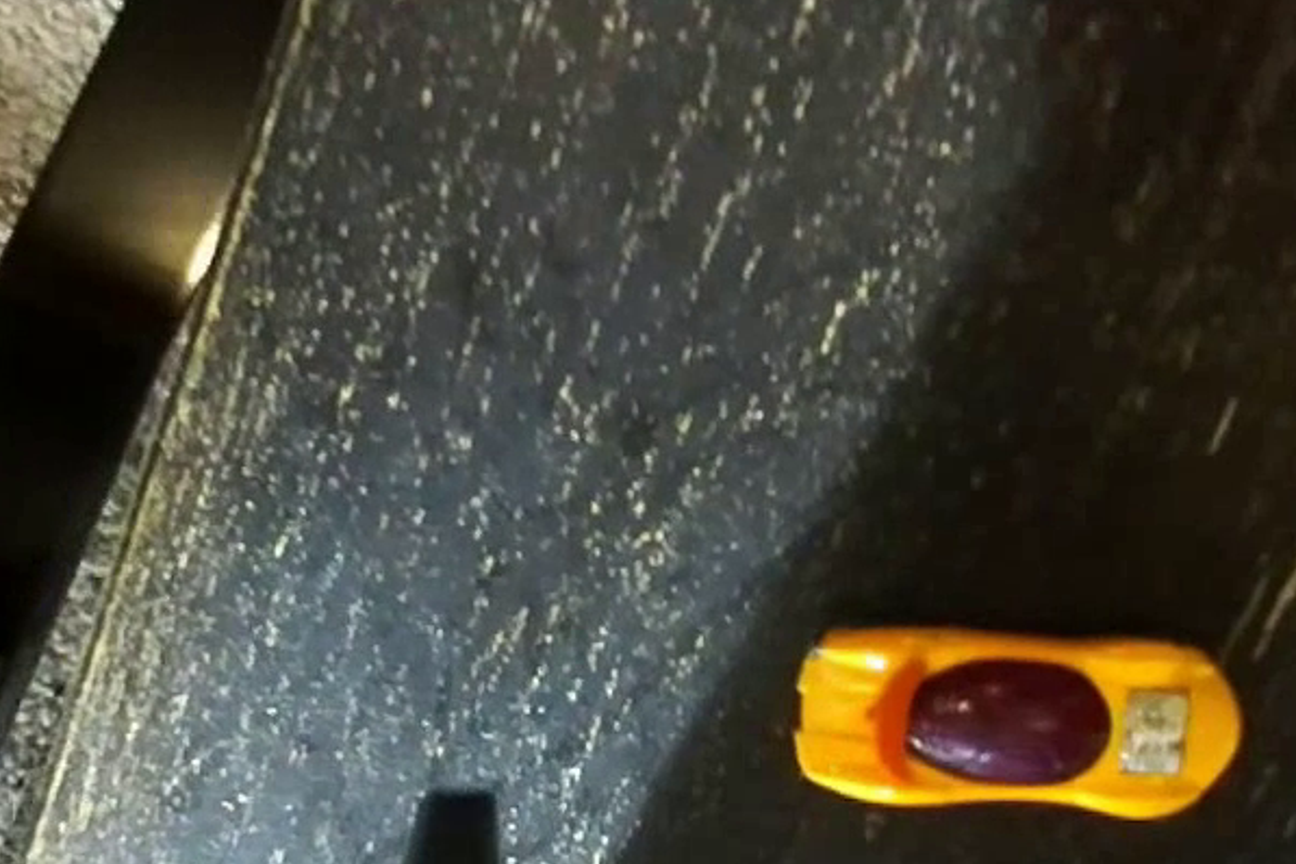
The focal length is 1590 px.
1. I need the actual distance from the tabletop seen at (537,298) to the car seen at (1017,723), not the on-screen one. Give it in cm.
11.1 cm
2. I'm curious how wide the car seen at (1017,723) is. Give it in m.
0.027 m
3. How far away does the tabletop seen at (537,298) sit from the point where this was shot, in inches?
11.0 in
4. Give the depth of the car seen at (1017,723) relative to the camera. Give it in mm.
260 mm
